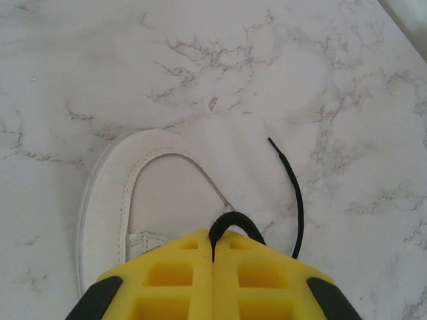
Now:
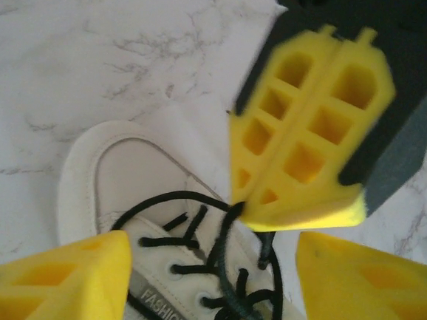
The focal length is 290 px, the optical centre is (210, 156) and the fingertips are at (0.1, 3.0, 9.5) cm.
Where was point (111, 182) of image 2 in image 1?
[148, 198]
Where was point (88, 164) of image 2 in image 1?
[127, 173]
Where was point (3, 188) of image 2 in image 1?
[31, 173]
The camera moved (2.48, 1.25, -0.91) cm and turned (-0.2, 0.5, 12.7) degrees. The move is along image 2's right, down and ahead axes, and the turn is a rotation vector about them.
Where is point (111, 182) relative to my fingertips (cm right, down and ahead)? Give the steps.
Same point in image 1: (148, 198)
Lens distortion: small
Without the rotation = (148, 198) rotated by (0.2, -0.5, -12.7) degrees = (156, 210)
Shift in x = 156 − 111 = 45 px
Pixels from centre = 156 − 210 = -54 px
Depth = (focal length × move right − pixels from centre × move ahead) / shift = (290 × 2.48 − (-54) × (-0.91)) / 45 = (719.2 − 49.14) / 45 = 670.06 / 45 = 14.9 cm
Right of the camera = (x − centre x) × depth / focal length = (111 − 210) × 14.9 / 290 = -5.1 cm
Down from the camera = (y − centre y) × depth / focal length = (182 − 156) × 14.9 / 290 = 1.3 cm
From the fingertips = (right, down, depth) − fingertips = (-5.1, 1.3, 14.9) − (0.1, 3.0, 9.5) = (-5.2, -1.7, 5.4) cm
Between the fingers? no
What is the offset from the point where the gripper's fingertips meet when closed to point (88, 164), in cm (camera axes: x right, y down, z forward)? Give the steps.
Same point in image 1: (127, 173)
Lens distortion: small
Without the rotation = (127, 173) rotated by (0.2, -0.5, -12.7) degrees = (130, 190)
Shift in x = 130 − 88 = 42 px
Pixels from centre = 130 − 210 = -80 px
Depth = (focal length × move right − pixels from centre × move ahead) / shift = (290 × 2.48 − (-80) × (-0.91)) / 42 = (719.2 − 72.8) / 42 = 646.4 / 42 = 15.4 cm
Right of the camera = (x − centre x) × depth / focal length = (88 − 210) × 15.4 / 290 = -6.5 cm
Down from the camera = (y − centre y) × depth / focal length = (164 − 156) × 15.4 / 290 = 0.4 cm
From the fingertips = (right, down, depth) − fingertips = (-6.5, 0.4, 15.4) − (0.1, 3.0, 9.5) = (-6.6, -2.6, 5.9) cm
Between the fingers? no
